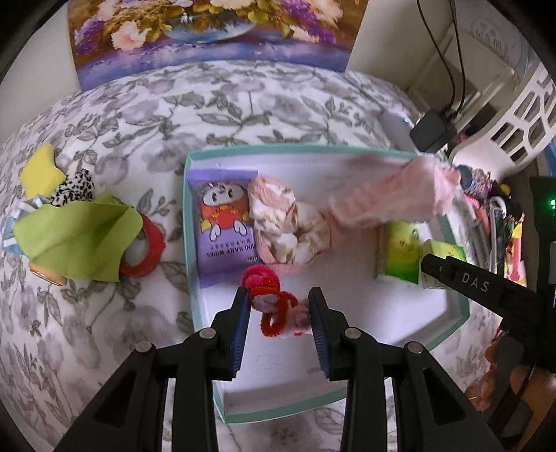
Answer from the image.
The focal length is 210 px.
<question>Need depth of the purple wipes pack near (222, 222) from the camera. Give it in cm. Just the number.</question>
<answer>16</answer>
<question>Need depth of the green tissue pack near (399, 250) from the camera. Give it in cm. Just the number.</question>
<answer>18</answer>
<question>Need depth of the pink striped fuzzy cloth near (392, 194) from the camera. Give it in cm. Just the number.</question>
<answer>18</answer>
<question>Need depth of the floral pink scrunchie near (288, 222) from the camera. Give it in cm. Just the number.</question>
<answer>16</answer>
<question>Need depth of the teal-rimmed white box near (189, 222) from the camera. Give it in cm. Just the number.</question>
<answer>16</answer>
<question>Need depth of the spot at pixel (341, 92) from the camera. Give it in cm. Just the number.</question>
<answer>31</answer>
